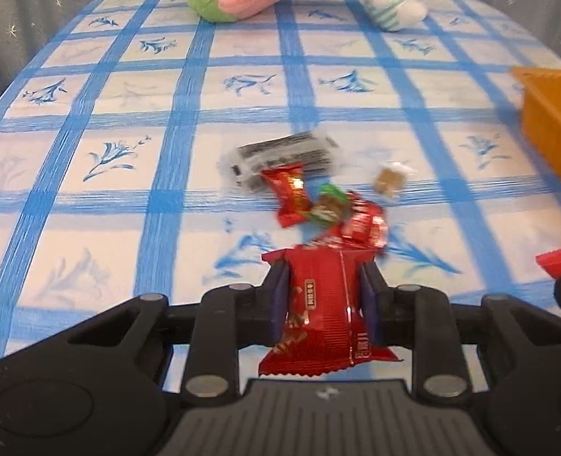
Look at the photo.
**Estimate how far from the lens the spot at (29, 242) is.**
11 in.

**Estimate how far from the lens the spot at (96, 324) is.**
3 in.

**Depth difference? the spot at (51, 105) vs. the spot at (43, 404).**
13 in.

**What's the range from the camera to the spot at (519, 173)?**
13 in.

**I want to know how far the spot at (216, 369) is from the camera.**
3 in.

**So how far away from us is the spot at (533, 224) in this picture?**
11 in.

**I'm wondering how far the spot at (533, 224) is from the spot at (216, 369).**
12 in.

